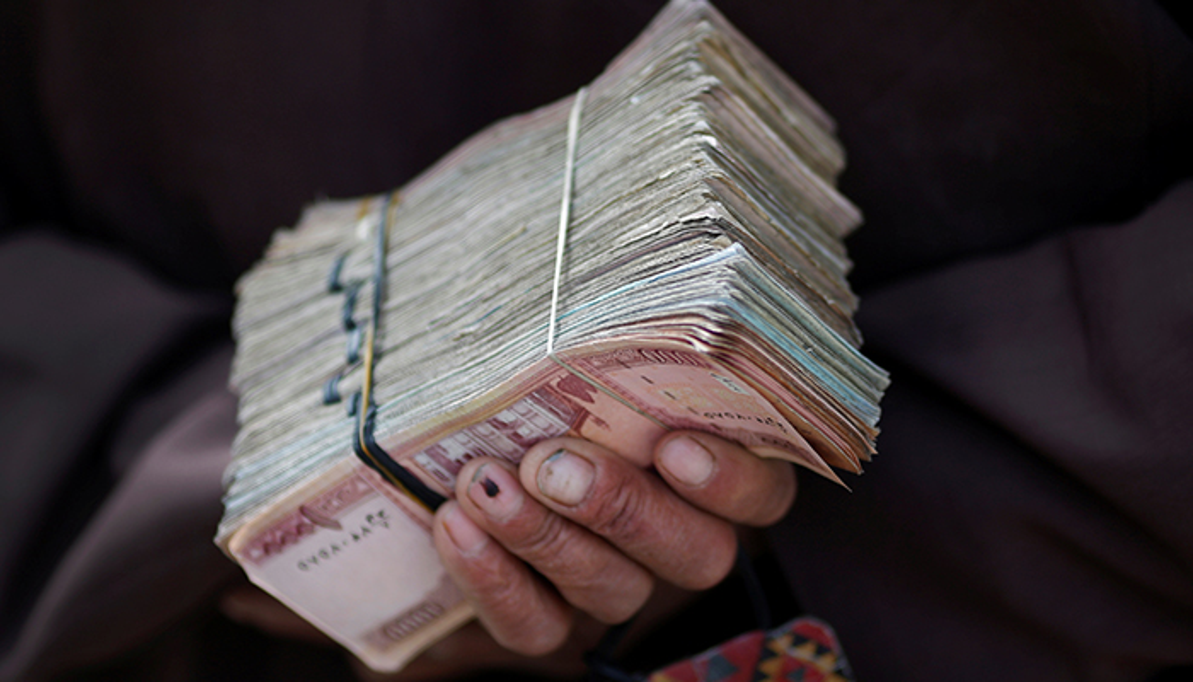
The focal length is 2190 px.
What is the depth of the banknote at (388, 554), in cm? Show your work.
Endpoints: (299, 616), (686, 356)
Physical span: about 10.9 cm
Span in pixels = sqrt((686 - 299)^2 + (616 - 356)^2) = 466 px
Distance = focal length * physical span / span in pixels = 2190 * 10.9 / 466 = 51.2 cm
